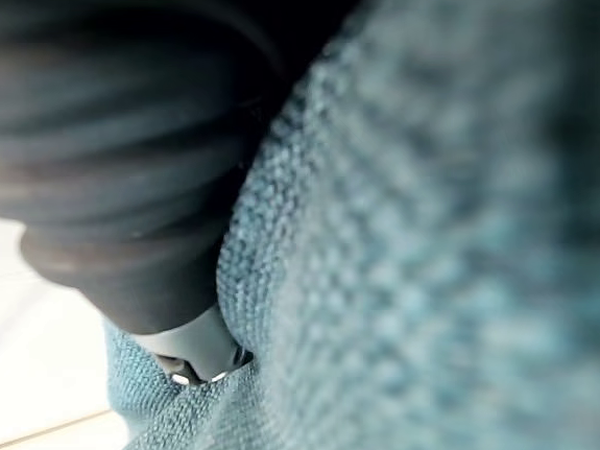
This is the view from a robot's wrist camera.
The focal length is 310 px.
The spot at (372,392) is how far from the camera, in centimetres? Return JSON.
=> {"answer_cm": 4.0}
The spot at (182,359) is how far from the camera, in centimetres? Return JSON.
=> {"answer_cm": 7.4}
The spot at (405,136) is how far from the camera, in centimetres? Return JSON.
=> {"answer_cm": 3.8}
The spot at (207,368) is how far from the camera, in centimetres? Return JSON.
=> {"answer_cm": 7.6}
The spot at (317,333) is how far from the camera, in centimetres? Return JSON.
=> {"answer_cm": 4.6}
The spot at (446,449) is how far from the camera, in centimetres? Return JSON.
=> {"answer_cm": 3.4}
